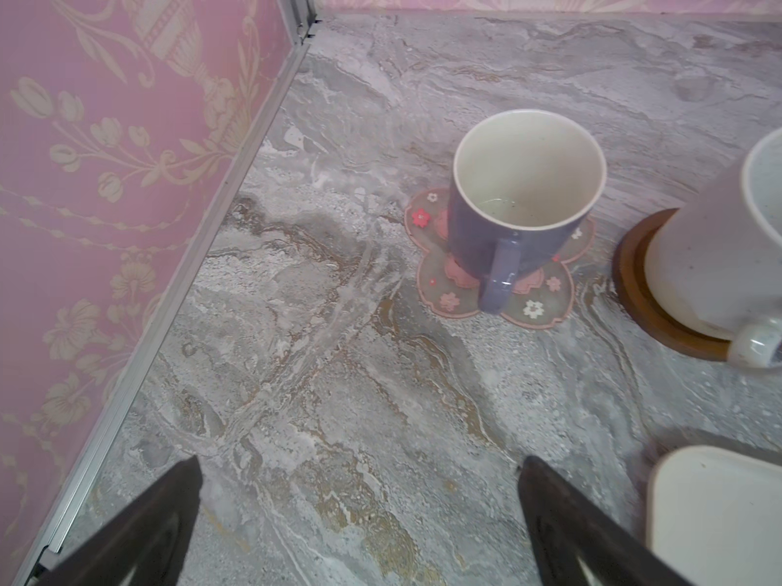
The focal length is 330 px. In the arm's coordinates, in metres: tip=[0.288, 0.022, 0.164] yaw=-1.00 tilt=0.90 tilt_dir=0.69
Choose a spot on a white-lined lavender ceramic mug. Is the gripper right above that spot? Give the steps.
White-lined lavender ceramic mug: pixel (530, 165)
Where the gripper would land: (388, 460)
Offset right in the image ~ 0.118 m
Offset up in the image ~ 0.186 m
Image right, in the arm's axes = (cos(yaw), sin(yaw)) = (cos(-1.00), sin(-1.00)) = (0.540, -0.841)
Image up, in the arm's axes = (-sin(yaw), cos(yaw)) = (0.841, 0.540)
Move = offset right * image right + offset up * image up = 0.118 * (0.540, -0.841) + 0.186 * (0.841, 0.540) = (0.220, 0.001) m
Target = tip + move = (0.288, 0.022) + (0.220, 0.001) = (0.508, 0.023) m
Distance to move = sqrt(0.220**2 + 0.001**2) = 0.220 m
Lined up (within 0.02 m)? 0.220 >= 0.02, so no
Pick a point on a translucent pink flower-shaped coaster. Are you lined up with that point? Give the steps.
Translucent pink flower-shaped coaster: pixel (540, 303)
Where the gripper would land: (388, 460)
Offset right in the image ~ 0.122 m
Offset up in the image ~ 0.101 m
Image right, in the arm's axes = (cos(yaw), sin(yaw)) = (cos(-1.00), sin(-1.00)) = (0.540, -0.841)
Image up, in the arm's axes = (-sin(yaw), cos(yaw)) = (0.841, 0.540)
Move = offset right * image right + offset up * image up = 0.122 * (0.540, -0.841) + 0.101 * (0.841, 0.540) = (0.151, -0.048) m
Target = tip + move = (0.288, 0.022) + (0.151, -0.048) = (0.439, -0.026) m
Distance to move = sqrt(0.151**2 + (-0.048)**2) = 0.158 m
Lined up (within 0.02 m)? 0.158 >= 0.02, so no
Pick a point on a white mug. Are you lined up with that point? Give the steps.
White mug: pixel (739, 257)
Where the gripper would land: (388, 460)
Offset right in the image ~ 0.187 m
Offset up in the image ~ 0.087 m
Image right, in the arm's axes = (cos(yaw), sin(yaw)) = (cos(-1.00), sin(-1.00)) = (0.540, -0.841)
Image up, in the arm's axes = (-sin(yaw), cos(yaw)) = (0.841, 0.540)
Move = offset right * image right + offset up * image up = 0.187 * (0.540, -0.841) + 0.087 * (0.841, 0.540) = (0.174, -0.110) m
Target = tip + move = (0.288, 0.022) + (0.174, -0.110) = (0.462, -0.088) m
Distance to move = sqrt(0.174**2 + (-0.110)**2) = 0.206 m
Lined up (within 0.02 m)? 0.206 >= 0.02, so no
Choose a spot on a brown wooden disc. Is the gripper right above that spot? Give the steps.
Brown wooden disc: pixel (690, 343)
Where the gripper would land: (388, 460)
Offset right in the image ~ 0.207 m
Offset up in the image ~ 0.065 m
Image right, in the arm's axes = (cos(yaw), sin(yaw)) = (cos(-1.00), sin(-1.00)) = (0.540, -0.841)
Image up, in the arm's axes = (-sin(yaw), cos(yaw)) = (0.841, 0.540)
Move = offset right * image right + offset up * image up = 0.207 * (0.540, -0.841) + 0.065 * (0.841, 0.540) = (0.166, -0.139) m
Target = tip + move = (0.288, 0.022) + (0.166, -0.139) = (0.454, -0.117) m
Distance to move = sqrt(0.166**2 + (-0.139)**2) = 0.217 m
Lined up (within 0.02 m)? 0.217 >= 0.02, so no
